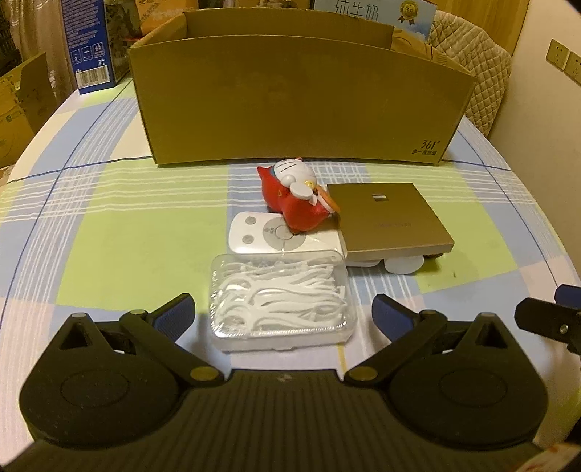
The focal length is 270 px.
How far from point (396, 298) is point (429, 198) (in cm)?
13.2

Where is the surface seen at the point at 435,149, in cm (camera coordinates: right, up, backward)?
(17.9, 9.5, -27.3)

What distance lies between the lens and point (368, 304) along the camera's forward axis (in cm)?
18.1

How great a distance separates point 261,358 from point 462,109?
30.3 cm

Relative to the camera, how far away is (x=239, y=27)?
0.303 m

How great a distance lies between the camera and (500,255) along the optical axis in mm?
217

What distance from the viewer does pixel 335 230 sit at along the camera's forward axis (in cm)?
19.9

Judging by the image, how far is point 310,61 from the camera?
183mm

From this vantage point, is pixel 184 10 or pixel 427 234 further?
pixel 184 10

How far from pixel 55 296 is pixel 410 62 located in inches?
14.06

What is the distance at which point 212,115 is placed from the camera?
0.215 m

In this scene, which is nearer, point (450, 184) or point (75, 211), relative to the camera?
point (75, 211)

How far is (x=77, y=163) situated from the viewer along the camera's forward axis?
25.0 cm

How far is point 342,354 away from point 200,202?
167mm

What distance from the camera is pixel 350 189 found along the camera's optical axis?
0.225 meters

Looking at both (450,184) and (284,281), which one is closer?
(284,281)

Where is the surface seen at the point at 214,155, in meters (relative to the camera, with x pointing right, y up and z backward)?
(-0.068, 0.073, -0.252)
